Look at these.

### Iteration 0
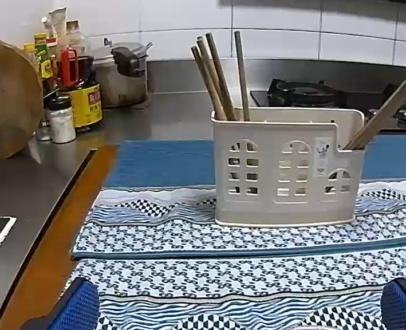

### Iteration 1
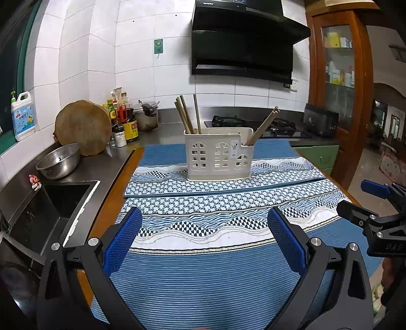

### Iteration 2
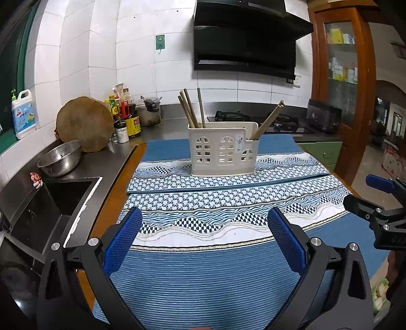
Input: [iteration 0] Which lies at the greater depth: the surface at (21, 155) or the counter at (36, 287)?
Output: I'd go with the surface at (21, 155).
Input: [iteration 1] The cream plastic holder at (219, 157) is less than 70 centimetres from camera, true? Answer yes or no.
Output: Yes.
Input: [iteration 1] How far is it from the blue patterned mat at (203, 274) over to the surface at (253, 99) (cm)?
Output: Roughly 133.9 centimetres in a straight line.
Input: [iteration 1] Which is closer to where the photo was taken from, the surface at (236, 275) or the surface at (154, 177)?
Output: It looks like the surface at (236, 275) is nearer.
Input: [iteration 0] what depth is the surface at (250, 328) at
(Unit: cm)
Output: It's 30.9 centimetres away.
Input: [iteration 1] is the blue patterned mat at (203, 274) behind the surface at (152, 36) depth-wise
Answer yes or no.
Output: No.
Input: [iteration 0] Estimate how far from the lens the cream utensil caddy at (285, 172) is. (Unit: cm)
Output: Approximately 42.0 centimetres.
